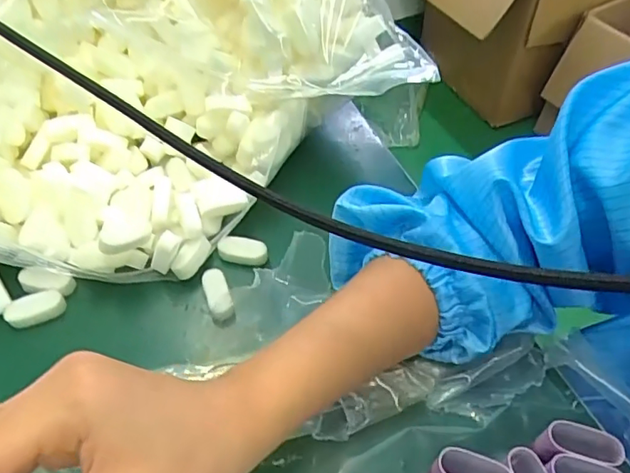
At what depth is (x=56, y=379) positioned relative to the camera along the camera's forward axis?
0.623 feet

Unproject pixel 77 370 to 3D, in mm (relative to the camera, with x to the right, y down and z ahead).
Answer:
(-86, 48, 194)

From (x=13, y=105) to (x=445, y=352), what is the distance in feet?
1.073

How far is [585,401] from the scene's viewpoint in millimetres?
304

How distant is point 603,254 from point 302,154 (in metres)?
0.252

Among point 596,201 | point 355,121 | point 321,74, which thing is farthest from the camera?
point 355,121

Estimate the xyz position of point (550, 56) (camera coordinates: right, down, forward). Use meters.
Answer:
(0.608, -0.464, 1.388)

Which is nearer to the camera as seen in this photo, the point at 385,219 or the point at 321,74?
the point at 385,219

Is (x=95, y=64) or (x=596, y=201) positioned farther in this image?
(x=95, y=64)

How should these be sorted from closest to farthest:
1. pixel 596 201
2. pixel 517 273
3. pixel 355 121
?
pixel 517 273
pixel 596 201
pixel 355 121

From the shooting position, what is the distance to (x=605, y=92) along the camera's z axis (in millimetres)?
290

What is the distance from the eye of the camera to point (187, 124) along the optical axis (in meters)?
0.401

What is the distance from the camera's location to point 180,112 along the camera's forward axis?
0.405 m

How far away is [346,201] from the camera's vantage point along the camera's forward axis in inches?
12.26

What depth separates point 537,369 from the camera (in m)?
0.314

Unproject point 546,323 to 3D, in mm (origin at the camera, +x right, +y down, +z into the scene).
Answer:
(134, 50, 311)

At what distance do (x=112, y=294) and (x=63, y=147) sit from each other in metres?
0.112

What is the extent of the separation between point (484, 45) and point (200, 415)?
4.396 feet

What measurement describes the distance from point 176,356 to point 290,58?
0.217 m

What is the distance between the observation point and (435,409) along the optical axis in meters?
0.302

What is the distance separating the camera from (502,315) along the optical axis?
29.4 centimetres

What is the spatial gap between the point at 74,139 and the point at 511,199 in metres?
0.294

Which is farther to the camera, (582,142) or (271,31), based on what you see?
(271,31)
